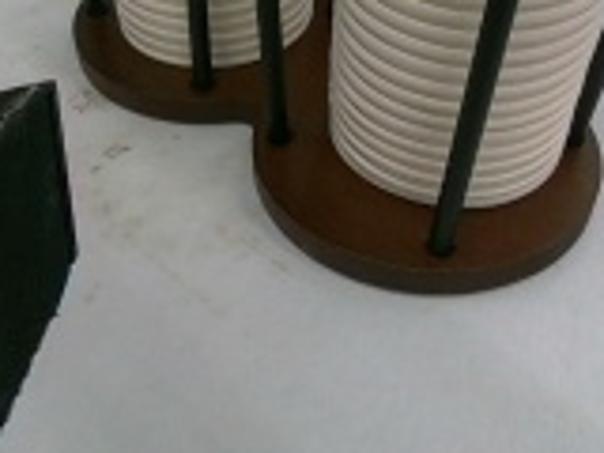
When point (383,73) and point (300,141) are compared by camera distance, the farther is point (300,141).
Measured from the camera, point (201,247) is 24.0 centimetres away.
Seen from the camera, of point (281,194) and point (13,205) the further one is point (281,194).
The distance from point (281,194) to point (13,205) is 15.2 centimetres.
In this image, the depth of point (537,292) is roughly 22.8 centimetres.
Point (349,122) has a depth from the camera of 23.5 centimetres.
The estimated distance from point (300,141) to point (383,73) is 5.1 centimetres.
